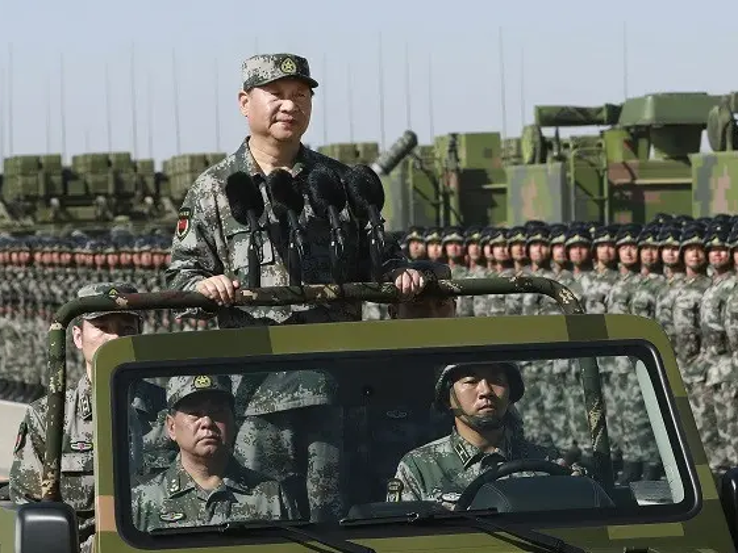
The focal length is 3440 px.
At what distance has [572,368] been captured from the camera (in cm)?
766

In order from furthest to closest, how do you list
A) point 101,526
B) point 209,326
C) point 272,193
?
point 209,326, point 272,193, point 101,526

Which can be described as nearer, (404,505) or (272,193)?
(404,505)

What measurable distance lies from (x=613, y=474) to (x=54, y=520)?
136 cm

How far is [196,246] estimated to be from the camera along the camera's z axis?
9.25 meters

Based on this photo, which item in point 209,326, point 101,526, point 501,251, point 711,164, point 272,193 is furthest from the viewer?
point 711,164

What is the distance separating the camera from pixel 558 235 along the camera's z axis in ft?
77.4

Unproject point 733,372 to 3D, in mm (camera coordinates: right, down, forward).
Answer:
(2124, 560, 20045)

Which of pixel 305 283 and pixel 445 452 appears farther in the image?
pixel 305 283

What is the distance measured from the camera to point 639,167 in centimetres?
3886

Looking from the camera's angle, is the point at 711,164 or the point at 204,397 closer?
the point at 204,397

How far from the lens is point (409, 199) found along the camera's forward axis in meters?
42.2

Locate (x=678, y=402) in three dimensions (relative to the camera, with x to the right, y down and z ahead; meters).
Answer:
(0.68, 0.28, 7.55)

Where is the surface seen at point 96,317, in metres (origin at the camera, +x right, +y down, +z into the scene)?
(-0.77, 0.12, 9.71)

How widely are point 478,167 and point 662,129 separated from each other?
4.05 meters

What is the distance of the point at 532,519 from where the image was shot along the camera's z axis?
285 inches

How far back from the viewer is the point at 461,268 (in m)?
25.9

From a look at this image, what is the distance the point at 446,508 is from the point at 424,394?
307 mm

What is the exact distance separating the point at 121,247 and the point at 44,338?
250cm

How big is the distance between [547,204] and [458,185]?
4571mm

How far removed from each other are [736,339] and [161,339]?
12.9m

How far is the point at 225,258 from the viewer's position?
9267 millimetres

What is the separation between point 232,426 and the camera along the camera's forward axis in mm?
7506
